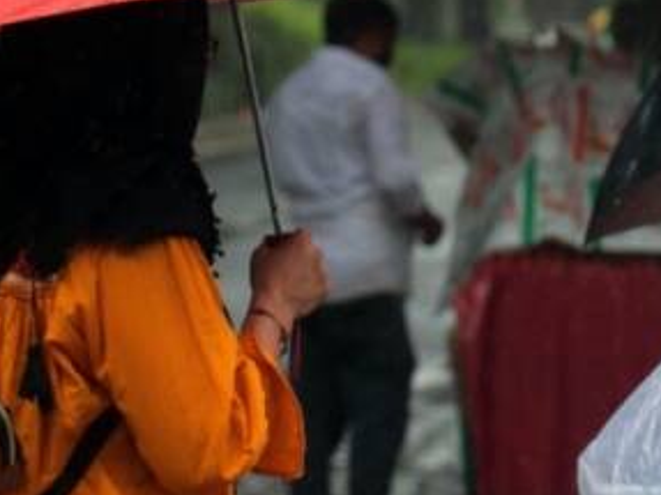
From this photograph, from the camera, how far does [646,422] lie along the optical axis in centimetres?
611

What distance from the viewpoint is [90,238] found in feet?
20.6

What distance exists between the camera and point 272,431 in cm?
675

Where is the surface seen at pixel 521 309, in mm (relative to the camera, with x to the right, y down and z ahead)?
(625, 203, 15753)

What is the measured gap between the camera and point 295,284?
22.6 ft

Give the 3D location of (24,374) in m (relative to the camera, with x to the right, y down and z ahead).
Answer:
(-0.40, 0.17, 6.31)

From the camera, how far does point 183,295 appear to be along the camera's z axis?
20.5 ft

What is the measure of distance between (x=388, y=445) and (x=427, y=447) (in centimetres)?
544

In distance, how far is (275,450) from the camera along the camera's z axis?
22.2ft

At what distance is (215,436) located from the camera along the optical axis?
6.22 metres

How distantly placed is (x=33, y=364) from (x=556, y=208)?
982 centimetres

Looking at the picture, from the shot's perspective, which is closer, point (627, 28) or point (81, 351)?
point (81, 351)

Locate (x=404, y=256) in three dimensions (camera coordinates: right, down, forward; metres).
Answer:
(0.24, 0.03, 15.49)

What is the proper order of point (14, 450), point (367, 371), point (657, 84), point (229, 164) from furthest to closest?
point (229, 164)
point (367, 371)
point (657, 84)
point (14, 450)

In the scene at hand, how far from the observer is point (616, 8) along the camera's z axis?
1650 centimetres

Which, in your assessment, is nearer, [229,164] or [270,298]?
[270,298]

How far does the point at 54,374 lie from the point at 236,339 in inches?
10.2

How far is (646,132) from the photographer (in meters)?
10.1

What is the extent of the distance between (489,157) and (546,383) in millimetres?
1315

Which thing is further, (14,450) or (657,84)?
(657,84)

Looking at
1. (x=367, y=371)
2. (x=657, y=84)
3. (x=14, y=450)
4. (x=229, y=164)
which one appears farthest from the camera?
(x=229, y=164)

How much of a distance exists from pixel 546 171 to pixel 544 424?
97 cm

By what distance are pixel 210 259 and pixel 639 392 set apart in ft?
2.17
